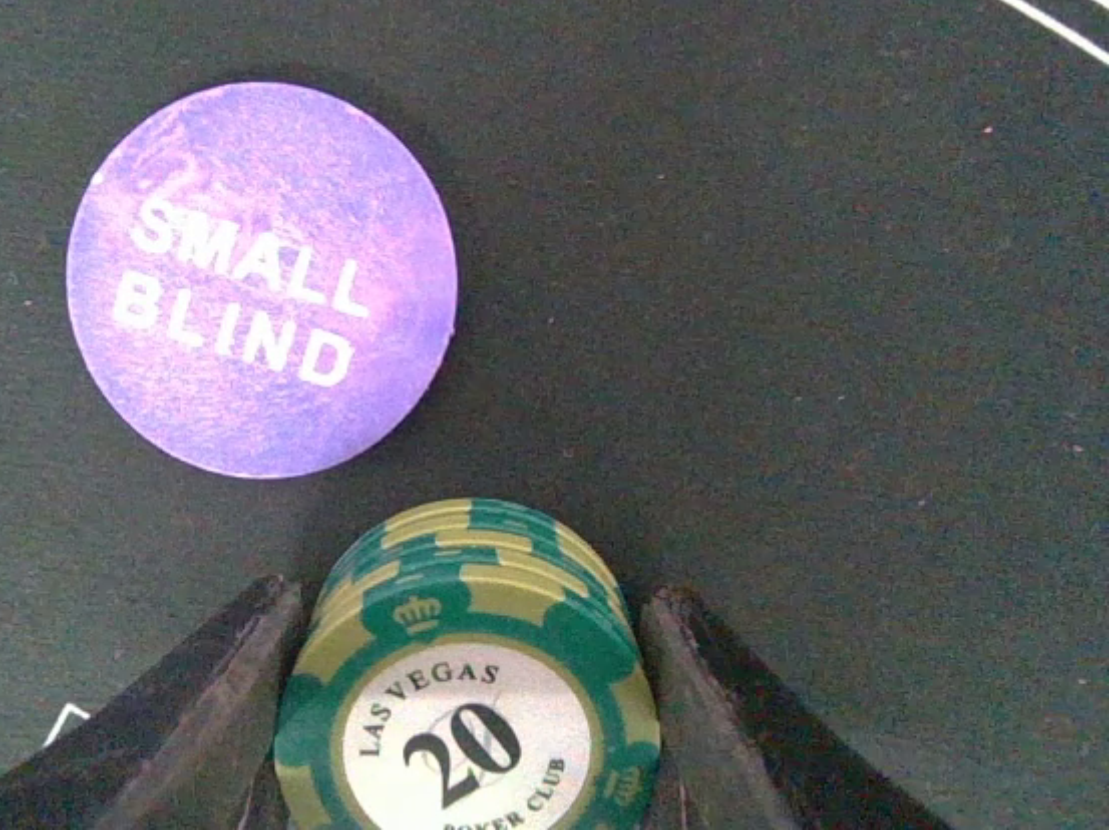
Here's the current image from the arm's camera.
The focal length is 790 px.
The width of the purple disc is 1.8 in.
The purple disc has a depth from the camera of 3.6 in.
